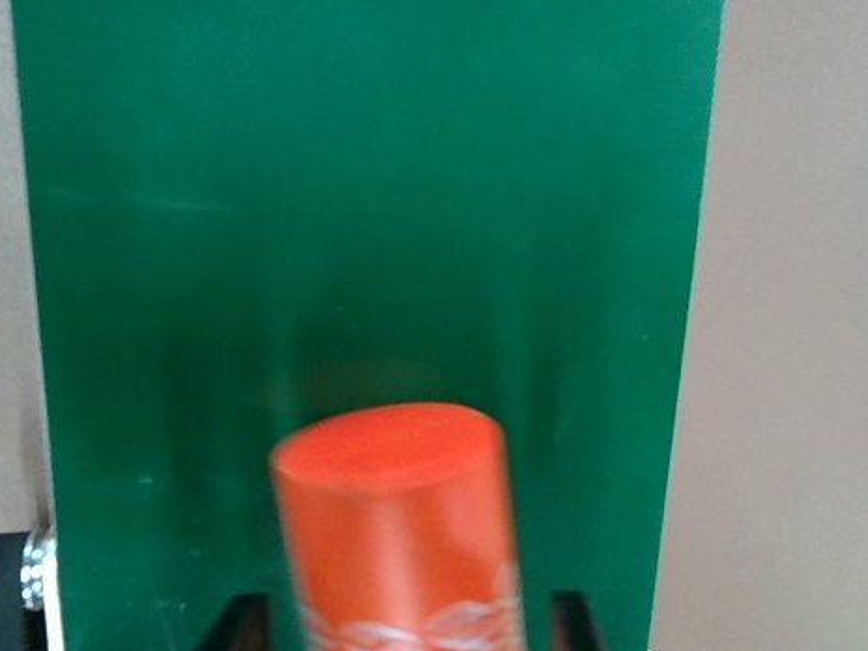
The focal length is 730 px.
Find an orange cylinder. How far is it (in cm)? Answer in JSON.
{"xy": [390, 492], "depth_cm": 12.9}
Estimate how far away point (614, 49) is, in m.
0.161
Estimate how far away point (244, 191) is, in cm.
14.8
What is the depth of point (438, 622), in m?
0.134
